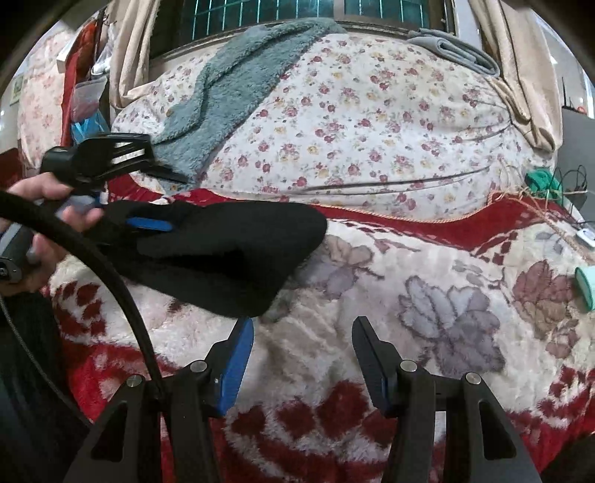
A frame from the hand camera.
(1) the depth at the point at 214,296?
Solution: around 18.0 cm
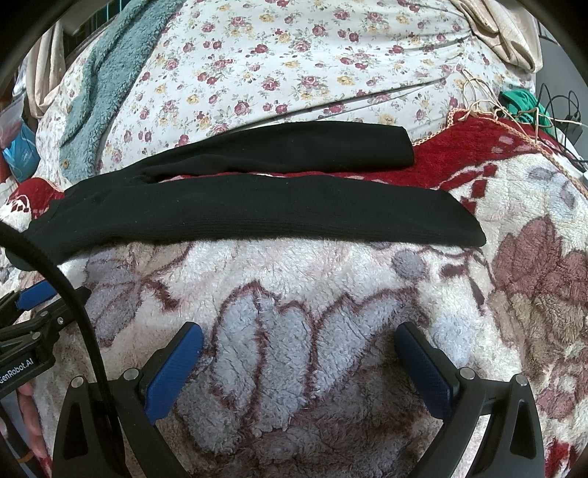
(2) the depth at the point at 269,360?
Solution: around 9.7 cm
